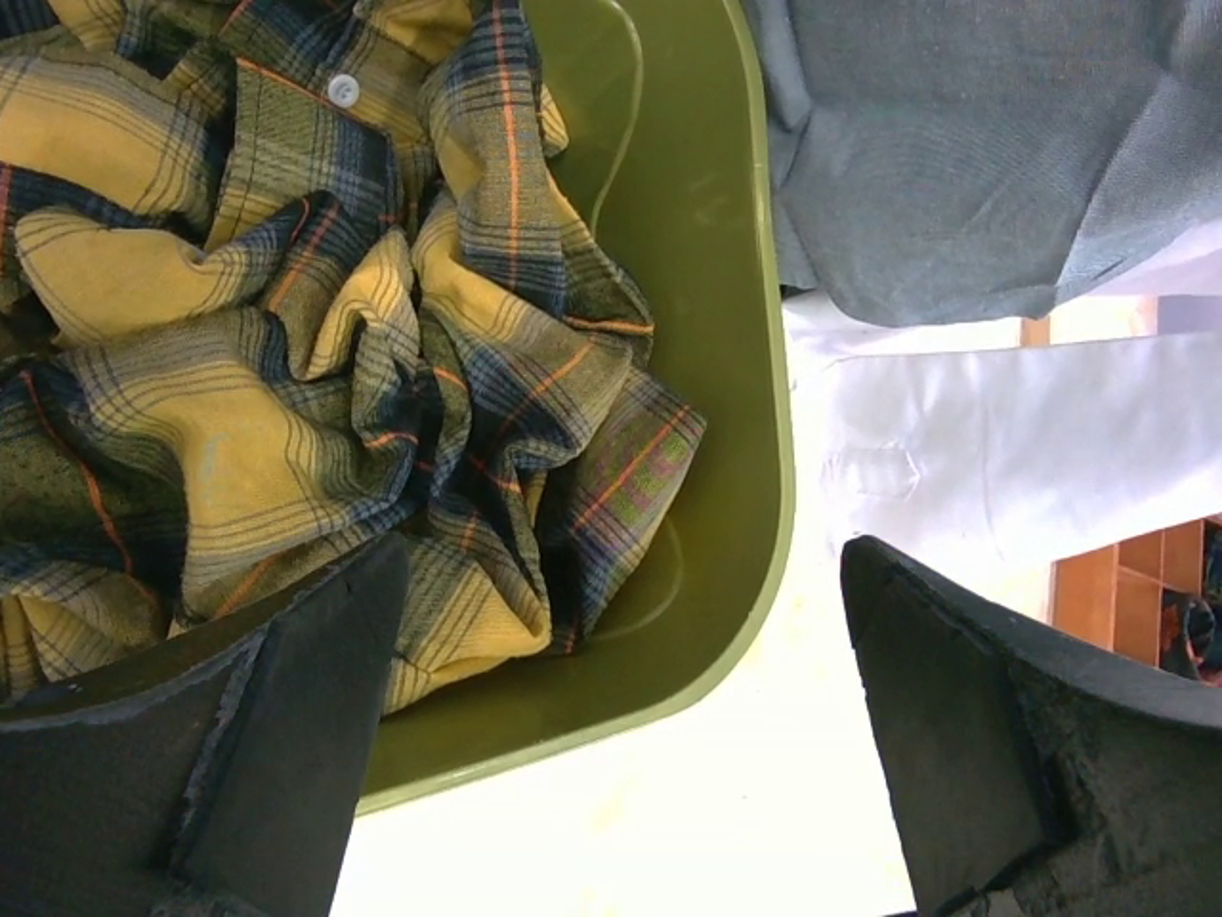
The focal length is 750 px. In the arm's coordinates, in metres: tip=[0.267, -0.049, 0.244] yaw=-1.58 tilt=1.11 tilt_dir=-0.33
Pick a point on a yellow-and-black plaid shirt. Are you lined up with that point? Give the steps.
Yellow-and-black plaid shirt: pixel (289, 325)
Where the gripper would land, going straight down: (468, 560)
Error right in the image ≈ -0.053 m
Error up in the image ≈ 0.070 m
Image right, in the arm's axes = (cos(yaw), sin(yaw)) = (cos(-1.58), sin(-1.58)) = (-0.009, -1.000)
Image up, in the arm's axes = (-sin(yaw), cos(yaw)) = (1.000, -0.009)
Move = error right × image right + error up × image up = -0.053 × (-0.009, -1.000) + 0.070 × (1.000, -0.009) = (0.070, 0.052) m
Goal = tip + move = (0.267, -0.049) + (0.070, 0.052) = (0.337, 0.003) m
Length of the move = √(0.070² + 0.052²) = 0.087 m
Lined up (within 0.02 m)? 0.087 ≥ 0.02, so no
